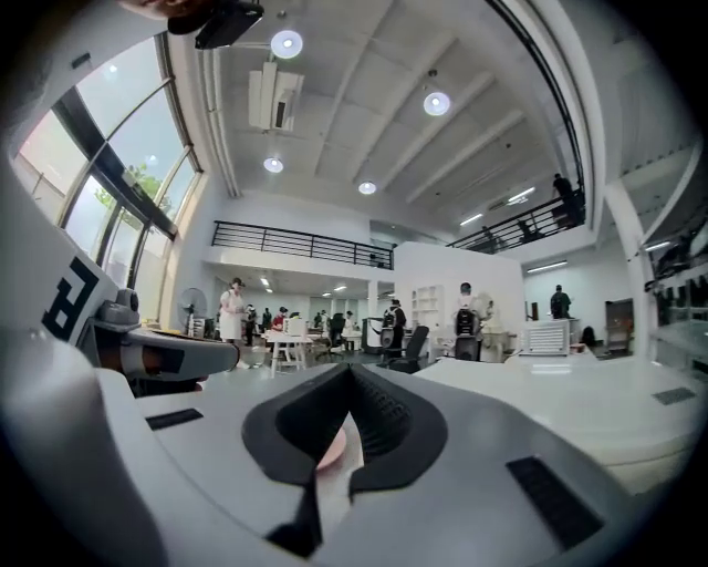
1. Let me know whether the spot at pixel (x=339, y=257) is farther from the camera than 3 m.
Yes
2. Camera distance of the spot at pixel (x=430, y=196)? Answer in m.
Approx. 5.72 m
3. Checking: how far is the spot at pixel (x=218, y=245) from my camera right now? Answer in m.
Approx. 3.90 m
4. How much further from the lens than the spot at pixel (x=218, y=203) is the spot at pixel (x=418, y=206)? Answer in m.
Approx. 2.59 m
5. what is distance of the spot at pixel (x=323, y=148) to the camera
Answer in m.
Approx. 4.16 m
